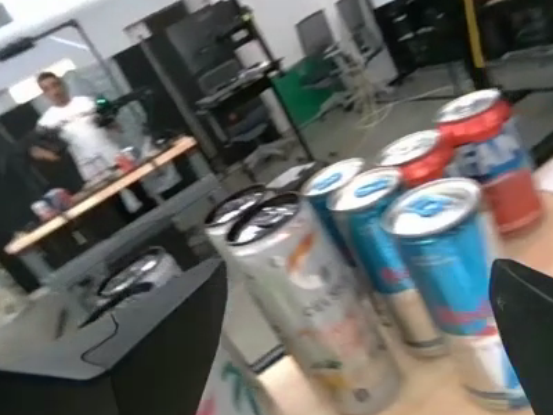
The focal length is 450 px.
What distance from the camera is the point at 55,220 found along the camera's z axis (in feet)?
9.523

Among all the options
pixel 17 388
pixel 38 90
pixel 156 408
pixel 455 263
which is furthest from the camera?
pixel 38 90

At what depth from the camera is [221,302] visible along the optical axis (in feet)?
0.336

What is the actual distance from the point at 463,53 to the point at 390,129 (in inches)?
52.30

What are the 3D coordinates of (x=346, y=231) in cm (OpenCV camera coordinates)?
(4.6, 1.6, 29.3)

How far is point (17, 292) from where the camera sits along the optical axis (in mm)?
4236

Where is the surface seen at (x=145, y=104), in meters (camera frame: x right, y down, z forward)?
(-1.002, -0.800, 3.542)

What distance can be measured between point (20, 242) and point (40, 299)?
169.2 centimetres

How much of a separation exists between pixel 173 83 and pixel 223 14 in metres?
0.901

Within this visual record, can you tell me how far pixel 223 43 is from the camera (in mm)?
3095

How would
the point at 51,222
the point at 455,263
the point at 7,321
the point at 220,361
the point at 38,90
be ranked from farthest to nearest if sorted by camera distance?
the point at 7,321 > the point at 38,90 > the point at 51,222 > the point at 220,361 > the point at 455,263

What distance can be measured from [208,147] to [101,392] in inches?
147.21

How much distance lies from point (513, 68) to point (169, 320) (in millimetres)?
3964

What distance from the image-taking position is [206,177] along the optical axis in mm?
3272

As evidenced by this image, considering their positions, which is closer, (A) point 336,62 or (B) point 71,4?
(B) point 71,4

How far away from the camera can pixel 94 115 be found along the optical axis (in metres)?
3.329

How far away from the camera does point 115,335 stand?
69 mm

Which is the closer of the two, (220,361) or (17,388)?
(17,388)

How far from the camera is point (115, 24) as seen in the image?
399.7 centimetres

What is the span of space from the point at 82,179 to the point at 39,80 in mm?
856

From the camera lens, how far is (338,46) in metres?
4.464

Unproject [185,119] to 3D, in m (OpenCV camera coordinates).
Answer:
(-0.724, -0.713, 3.684)

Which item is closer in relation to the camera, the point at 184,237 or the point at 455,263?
the point at 455,263
